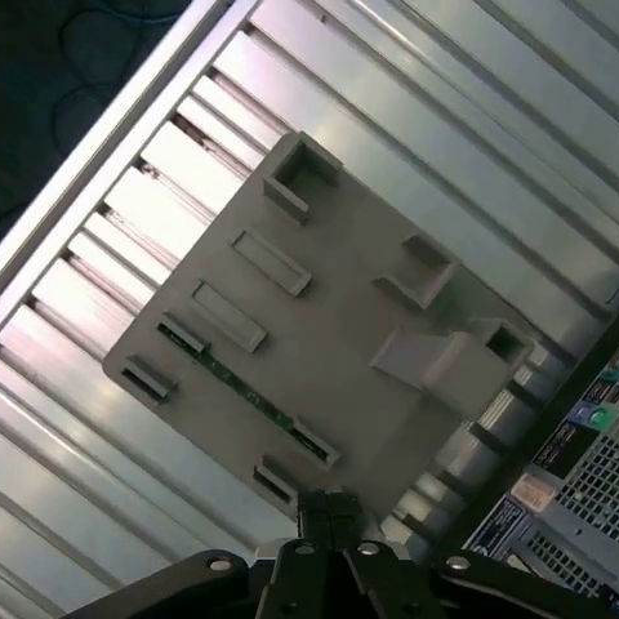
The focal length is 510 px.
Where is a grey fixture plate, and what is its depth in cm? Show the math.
Pixel: (333, 311)
Opposite edges: (194, 245), (443, 446)
Apparent size = √((443 - 194)² + (446 - 245)²) = 320 px
True size ≈ 21.6 cm
Depth = focal length × true size / apparent size = 510 × 21.6 / 320 = 34.4 cm
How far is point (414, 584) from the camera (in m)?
0.100
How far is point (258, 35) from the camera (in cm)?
34.9
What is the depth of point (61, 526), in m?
0.347
